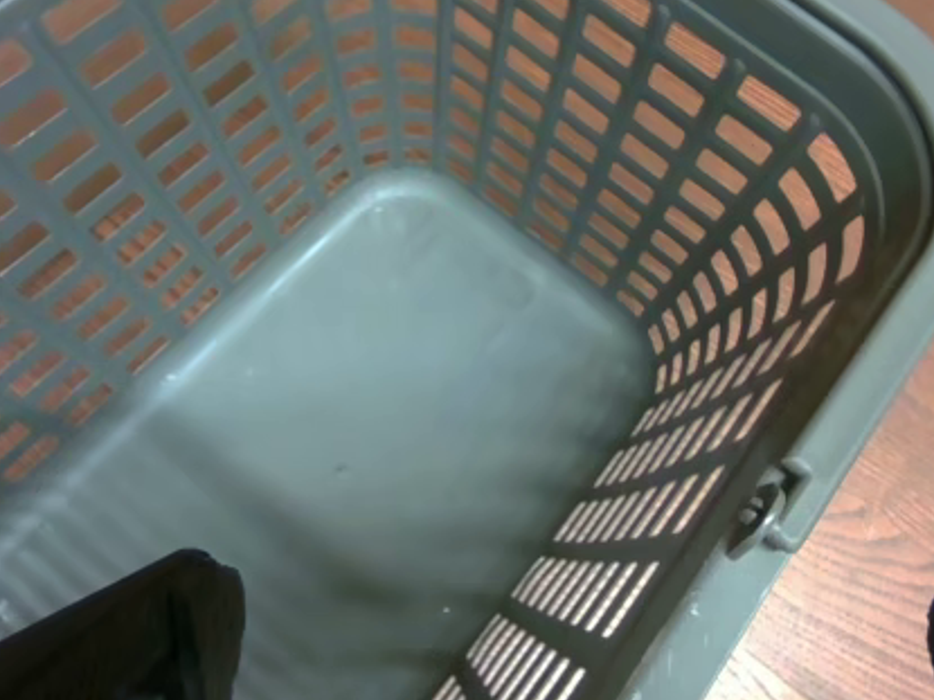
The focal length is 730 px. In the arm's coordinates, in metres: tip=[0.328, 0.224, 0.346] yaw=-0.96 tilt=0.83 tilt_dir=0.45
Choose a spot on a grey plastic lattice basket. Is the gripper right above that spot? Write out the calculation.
Grey plastic lattice basket: at (419, 246)
Going straight down, the gripper lands at: (469, 605)
Offset right in the picture ≈ -0.043 m
Offset up in the picture ≈ 0.216 m
Picture right, in the arm's axes = (cos(yaw), sin(yaw)) = (cos(-0.96), sin(-0.96)) = (0.574, -0.819)
Picture up, in the arm's axes = (-sin(yaw), cos(yaw)) = (0.819, 0.574)
Move = offset right × picture right + offset up × picture up = -0.043 × (0.574, -0.819) + 0.216 × (0.819, 0.574) = (0.152, 0.159) m
Target = tip + move = (0.328, 0.224) + (0.152, 0.159) = (0.480, 0.383) m
Distance to move = √(0.152² + 0.159²) = 0.220 m
Lined up (within 0.02 m)? 0.220 ≥ 0.02, so no
